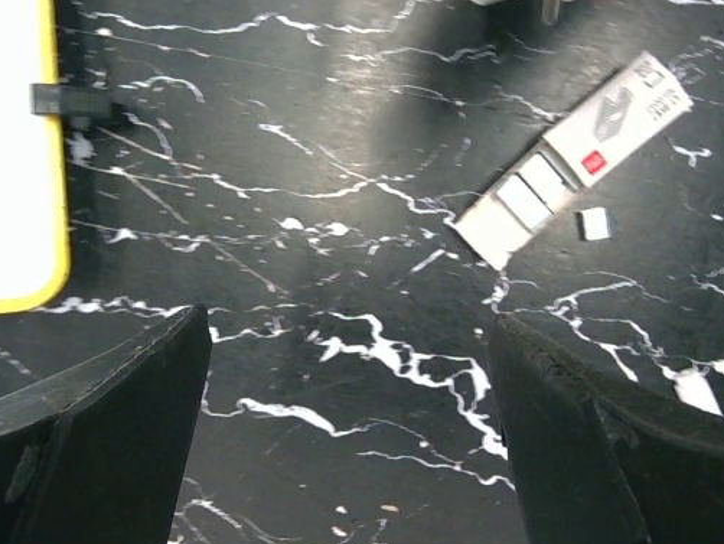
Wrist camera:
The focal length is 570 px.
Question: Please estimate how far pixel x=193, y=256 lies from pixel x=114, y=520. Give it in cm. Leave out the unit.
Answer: 19.0

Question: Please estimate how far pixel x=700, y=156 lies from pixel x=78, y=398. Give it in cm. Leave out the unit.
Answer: 26.7

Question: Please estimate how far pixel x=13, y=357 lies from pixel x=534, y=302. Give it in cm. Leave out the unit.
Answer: 26.0

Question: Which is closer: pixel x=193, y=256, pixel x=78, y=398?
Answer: pixel x=78, y=398

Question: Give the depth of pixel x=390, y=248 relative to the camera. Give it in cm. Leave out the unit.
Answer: 26.6

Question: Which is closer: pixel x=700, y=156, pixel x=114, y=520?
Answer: pixel x=114, y=520

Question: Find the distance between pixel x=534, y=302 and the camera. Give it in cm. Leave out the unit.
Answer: 26.5

